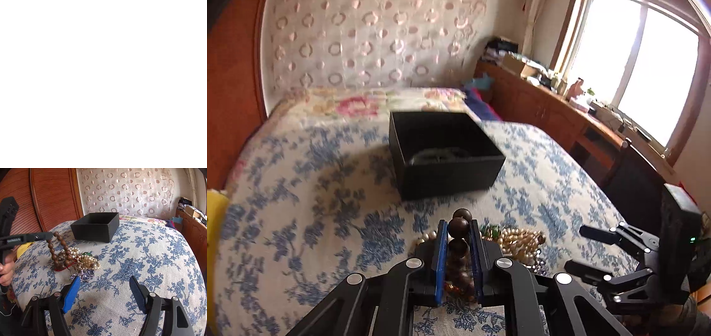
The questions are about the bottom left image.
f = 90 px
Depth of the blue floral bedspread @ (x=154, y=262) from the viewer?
6.5 inches
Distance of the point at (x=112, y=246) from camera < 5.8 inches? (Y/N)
N
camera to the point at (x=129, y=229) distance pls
11.6 inches
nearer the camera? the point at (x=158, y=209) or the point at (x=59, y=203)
The point at (x=59, y=203)
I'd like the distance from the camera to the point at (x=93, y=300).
4.8 inches
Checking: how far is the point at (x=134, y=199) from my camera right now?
64.0 inches
